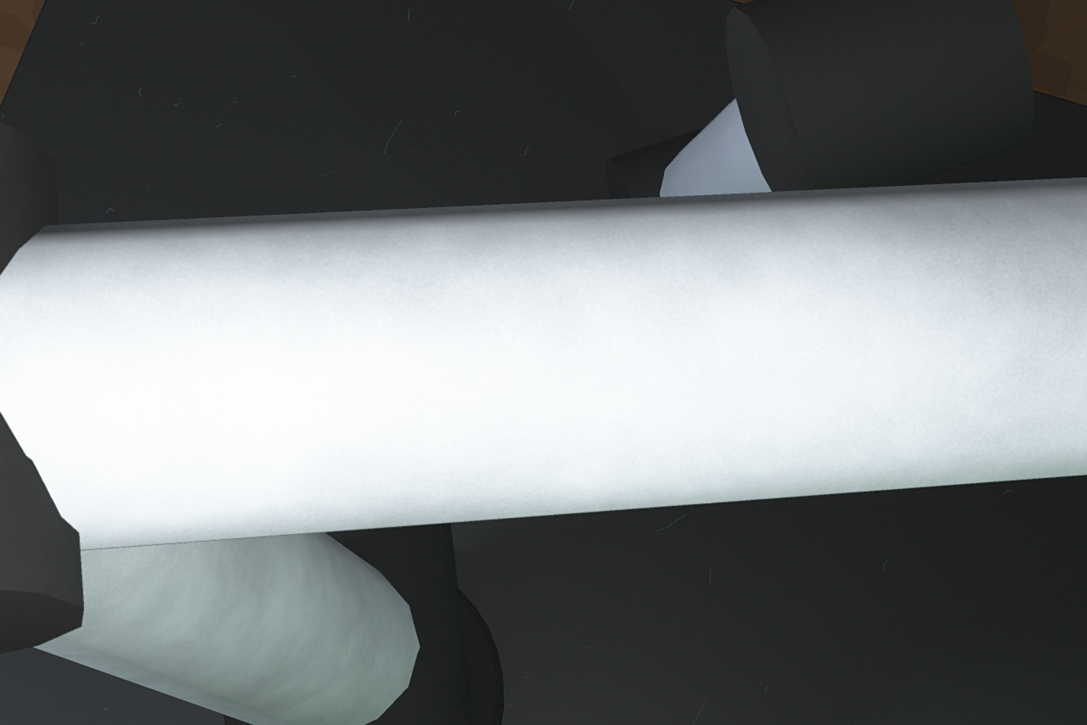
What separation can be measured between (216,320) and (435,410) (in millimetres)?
58

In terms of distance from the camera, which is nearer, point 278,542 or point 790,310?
point 790,310

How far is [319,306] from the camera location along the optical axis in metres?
0.546

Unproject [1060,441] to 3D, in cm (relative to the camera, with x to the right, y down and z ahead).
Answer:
(13.8, 2.1, 59.4)

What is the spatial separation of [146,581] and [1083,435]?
11.01 inches

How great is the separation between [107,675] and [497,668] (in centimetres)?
20.7

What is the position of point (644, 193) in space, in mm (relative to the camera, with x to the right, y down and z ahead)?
(50, -84, 1104)

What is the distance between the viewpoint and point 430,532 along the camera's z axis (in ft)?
3.365

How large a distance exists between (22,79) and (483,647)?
423 mm

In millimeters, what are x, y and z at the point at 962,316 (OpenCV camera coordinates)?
(108, -12, 576)

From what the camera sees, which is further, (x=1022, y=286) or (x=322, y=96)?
(x=322, y=96)

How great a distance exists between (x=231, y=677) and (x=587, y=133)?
1.750ft

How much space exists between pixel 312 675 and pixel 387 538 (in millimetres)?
150

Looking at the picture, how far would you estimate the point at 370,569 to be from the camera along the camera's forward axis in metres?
0.967

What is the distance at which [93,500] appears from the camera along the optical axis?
21.30 inches

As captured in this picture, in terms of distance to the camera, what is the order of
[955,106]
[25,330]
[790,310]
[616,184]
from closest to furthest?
[25,330]
[790,310]
[955,106]
[616,184]

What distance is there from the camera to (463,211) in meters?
0.581

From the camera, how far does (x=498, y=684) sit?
1135mm

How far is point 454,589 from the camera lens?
104.0 cm

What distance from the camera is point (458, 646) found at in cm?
102.7

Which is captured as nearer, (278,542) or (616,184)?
(278,542)

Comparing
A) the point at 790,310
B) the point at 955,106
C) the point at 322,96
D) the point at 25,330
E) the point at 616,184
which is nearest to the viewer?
the point at 25,330

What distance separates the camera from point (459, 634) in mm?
1034
